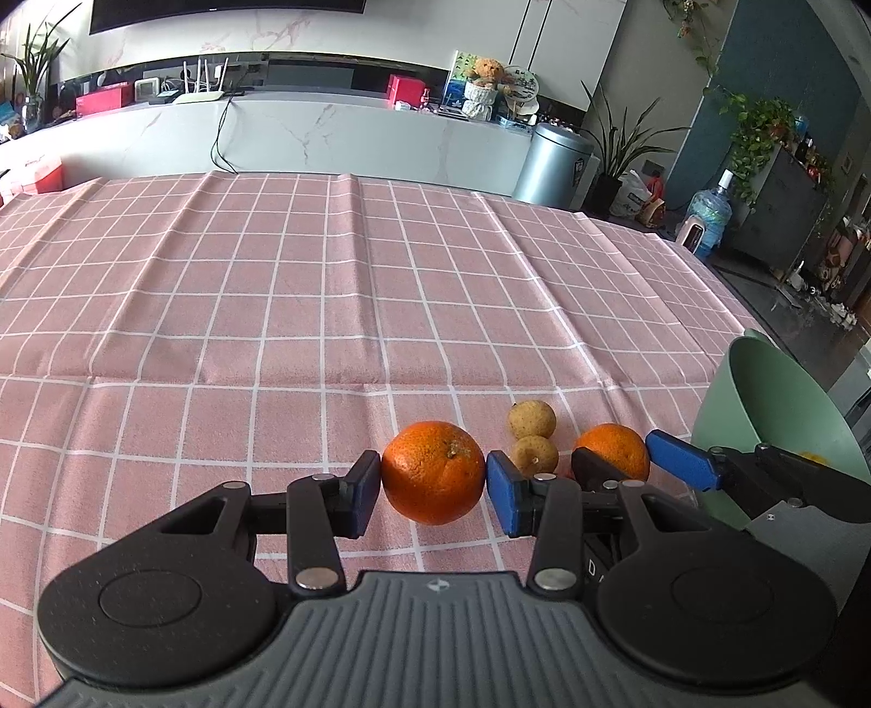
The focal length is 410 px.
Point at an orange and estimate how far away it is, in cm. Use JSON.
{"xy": [434, 475], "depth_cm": 13.5}
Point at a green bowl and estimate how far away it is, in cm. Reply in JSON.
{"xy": [760, 396], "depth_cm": 27.2}
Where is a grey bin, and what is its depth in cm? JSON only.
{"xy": [558, 156], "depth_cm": 139.8}
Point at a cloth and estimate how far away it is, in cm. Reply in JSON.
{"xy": [197, 333], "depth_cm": 23.2}
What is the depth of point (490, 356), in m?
0.280
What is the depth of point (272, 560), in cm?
15.3
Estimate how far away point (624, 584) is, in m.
0.054
